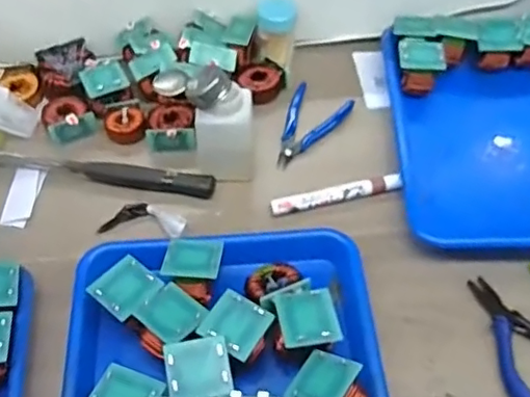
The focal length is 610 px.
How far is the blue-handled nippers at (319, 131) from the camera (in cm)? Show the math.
Edges: (306, 84), (278, 164)
True size ≈ 9.2 cm
Size in the image = √((306 − 278)² + (164 − 84)²) = 85 px
Depth = focal length × true size ÷ size in the image = 610 × 9.2 ÷ 85 = 66.0 cm
